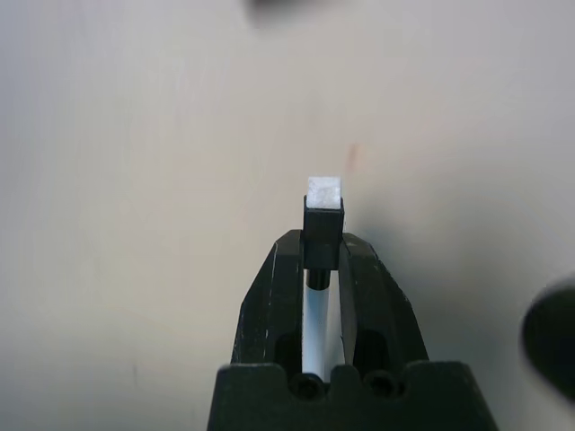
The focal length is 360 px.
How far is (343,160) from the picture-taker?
0.186m

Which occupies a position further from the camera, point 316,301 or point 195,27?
point 195,27

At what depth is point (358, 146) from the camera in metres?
0.185

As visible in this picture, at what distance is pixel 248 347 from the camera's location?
7.7cm

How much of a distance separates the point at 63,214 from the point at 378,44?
19.8 cm

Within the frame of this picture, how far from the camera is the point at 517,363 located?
174mm

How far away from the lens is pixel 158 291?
0.629 ft

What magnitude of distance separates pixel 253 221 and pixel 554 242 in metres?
0.152

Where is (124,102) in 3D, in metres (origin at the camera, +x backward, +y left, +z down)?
(-0.197, 0.091, -0.062)

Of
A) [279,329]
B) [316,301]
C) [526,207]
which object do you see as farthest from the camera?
[526,207]

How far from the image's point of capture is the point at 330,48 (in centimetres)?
18.8

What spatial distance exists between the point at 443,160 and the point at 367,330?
130mm

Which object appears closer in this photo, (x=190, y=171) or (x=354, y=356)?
(x=354, y=356)

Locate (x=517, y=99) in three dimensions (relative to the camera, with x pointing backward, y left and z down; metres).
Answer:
(-0.179, -0.119, -0.058)

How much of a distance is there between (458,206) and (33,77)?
0.813 feet

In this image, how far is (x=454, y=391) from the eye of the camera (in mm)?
58

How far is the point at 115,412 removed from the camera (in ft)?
0.629
